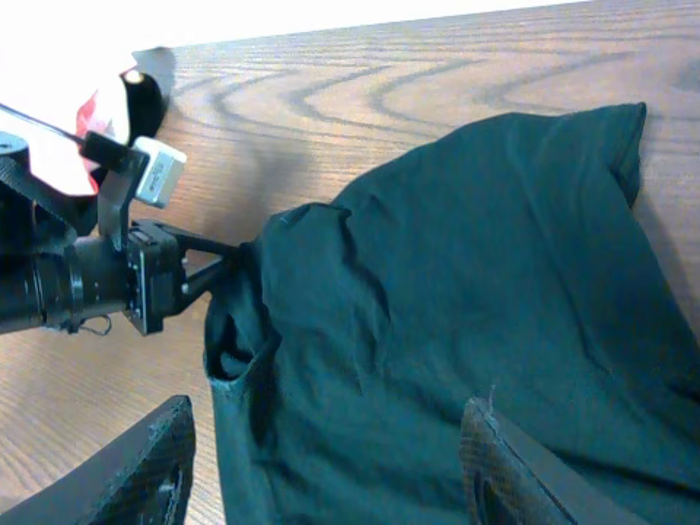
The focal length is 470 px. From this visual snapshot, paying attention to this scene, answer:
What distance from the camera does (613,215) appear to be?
30.2 cm

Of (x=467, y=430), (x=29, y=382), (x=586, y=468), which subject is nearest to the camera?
(x=467, y=430)

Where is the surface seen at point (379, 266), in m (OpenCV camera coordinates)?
(0.022, 0.003, 0.355)

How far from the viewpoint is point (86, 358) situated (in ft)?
1.430

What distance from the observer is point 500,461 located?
7.4cm

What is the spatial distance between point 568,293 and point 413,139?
0.186 metres

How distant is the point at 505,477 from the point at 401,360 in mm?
250

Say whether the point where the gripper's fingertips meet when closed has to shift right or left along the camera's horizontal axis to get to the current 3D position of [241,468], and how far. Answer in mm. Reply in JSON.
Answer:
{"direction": "left", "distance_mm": 71}

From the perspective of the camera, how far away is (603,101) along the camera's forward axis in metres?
0.359

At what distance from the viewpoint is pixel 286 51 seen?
1.750 feet

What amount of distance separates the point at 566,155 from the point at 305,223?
0.197 m

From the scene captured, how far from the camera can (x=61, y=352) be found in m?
0.452

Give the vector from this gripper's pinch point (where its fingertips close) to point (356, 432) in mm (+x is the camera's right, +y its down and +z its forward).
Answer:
(9, 78, 220)

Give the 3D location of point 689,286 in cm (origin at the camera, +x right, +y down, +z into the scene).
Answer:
(19.8, 1.4, 28.4)

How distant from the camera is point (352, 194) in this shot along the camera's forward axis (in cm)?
39.2

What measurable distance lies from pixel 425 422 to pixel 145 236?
0.224 m

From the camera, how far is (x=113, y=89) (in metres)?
0.518

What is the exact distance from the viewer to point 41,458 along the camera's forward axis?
40.2 cm

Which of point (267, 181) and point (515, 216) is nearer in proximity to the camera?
point (515, 216)

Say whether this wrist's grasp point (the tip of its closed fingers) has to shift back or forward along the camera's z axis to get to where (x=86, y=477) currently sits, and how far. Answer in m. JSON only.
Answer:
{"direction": "back", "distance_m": 0.034}

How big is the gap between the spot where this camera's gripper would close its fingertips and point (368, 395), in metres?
0.231

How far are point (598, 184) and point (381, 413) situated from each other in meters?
0.205

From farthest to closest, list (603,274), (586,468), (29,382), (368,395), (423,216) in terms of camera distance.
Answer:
(29,382), (423,216), (368,395), (603,274), (586,468)

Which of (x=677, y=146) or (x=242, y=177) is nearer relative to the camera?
(x=677, y=146)

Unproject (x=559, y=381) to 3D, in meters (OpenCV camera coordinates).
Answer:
(0.120, 0.068, 0.277)

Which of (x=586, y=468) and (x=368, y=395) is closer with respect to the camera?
(x=586, y=468)

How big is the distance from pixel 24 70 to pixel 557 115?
1.821 ft
